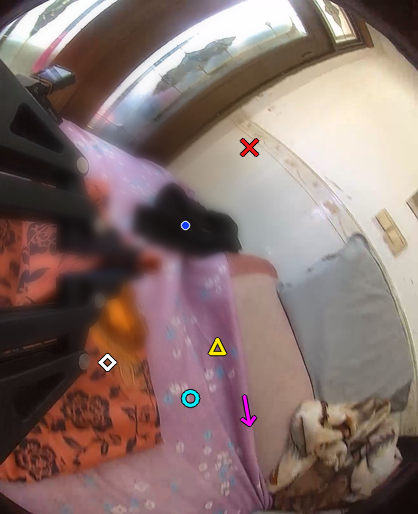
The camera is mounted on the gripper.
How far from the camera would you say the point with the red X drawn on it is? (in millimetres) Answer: 915mm
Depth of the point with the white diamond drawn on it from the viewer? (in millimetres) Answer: 267mm
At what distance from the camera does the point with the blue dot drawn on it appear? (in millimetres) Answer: 592mm
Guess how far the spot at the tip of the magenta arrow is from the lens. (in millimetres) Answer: 325mm
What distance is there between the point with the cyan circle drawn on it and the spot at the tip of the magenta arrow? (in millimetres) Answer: 163mm
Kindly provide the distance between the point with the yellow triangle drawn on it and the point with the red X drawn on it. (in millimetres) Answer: 985mm
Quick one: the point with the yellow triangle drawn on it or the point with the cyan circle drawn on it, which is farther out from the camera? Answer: the point with the yellow triangle drawn on it
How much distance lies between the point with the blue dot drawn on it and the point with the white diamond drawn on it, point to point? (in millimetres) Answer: 439mm
